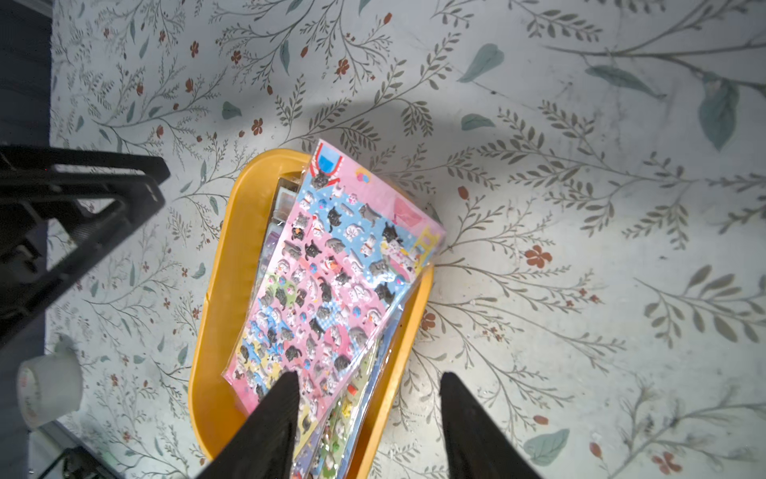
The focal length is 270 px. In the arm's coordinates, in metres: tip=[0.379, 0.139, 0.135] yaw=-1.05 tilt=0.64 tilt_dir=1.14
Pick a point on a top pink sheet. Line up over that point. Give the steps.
Top pink sheet: pixel (332, 269)
Spot straight below the gripper: (415, 336)
Error right in the picture ≈ -0.055 m
Error up in the picture ≈ 0.033 m
Picture right, in the arm's axes = (cos(yaw), sin(yaw)) = (cos(-1.05), sin(-1.05)) = (0.498, -0.867)
Picture up, in the arm's axes = (-sin(yaw), cos(yaw)) = (0.867, 0.498)
Move = error right × picture right + error up × picture up = -0.055 × (0.498, -0.867) + 0.033 × (0.867, 0.498) = (0.001, 0.064) m
Goal = tip + move = (0.379, 0.139) + (0.001, 0.064) = (0.380, 0.203) m
Length of the move = √(0.001² + 0.064²) = 0.064 m
Lined up before the move (within 0.02 m)? 0.064 ≥ 0.02, so no
